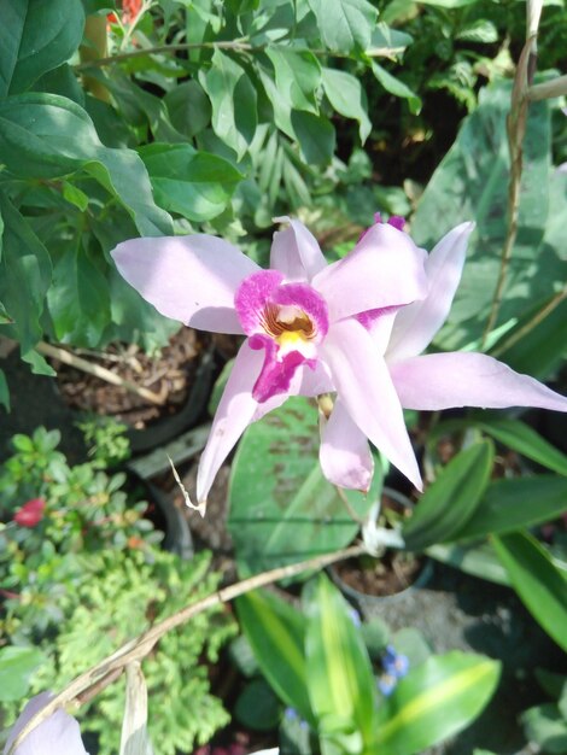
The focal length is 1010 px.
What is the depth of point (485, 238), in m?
0.723
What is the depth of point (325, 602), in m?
0.665
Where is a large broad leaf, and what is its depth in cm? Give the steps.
Location: (486, 208)
Endpoints: (477, 345), (501, 82)
Apparent size = sqrt((501 - 477)^2 + (345 - 82)^2) = 264 px
Actual size ≈ 18.9 cm
Distance = focal length * actual size / apparent size = 1010 * 18.9 / 264 = 72.3 cm
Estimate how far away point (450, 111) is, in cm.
93.7
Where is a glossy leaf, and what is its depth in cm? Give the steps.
Location: (286, 493)
Endpoints: (286, 402), (287, 562)
Apparent size = sqrt((287 - 286)^2 + (562 - 402)^2) = 160 px
Actual size ≈ 11.3 cm
Distance = focal length * actual size / apparent size = 1010 * 11.3 / 160 = 71.3 cm
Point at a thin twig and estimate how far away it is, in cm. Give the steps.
Location: (163, 627)
Endpoints: (9, 750), (361, 545)
Apparent size = sqrt((361 - 9)^2 + (750 - 545)^2) = 407 px
Actual size ≈ 18.3 cm
Distance = focal length * actual size / apparent size = 1010 * 18.3 / 407 = 45.4 cm
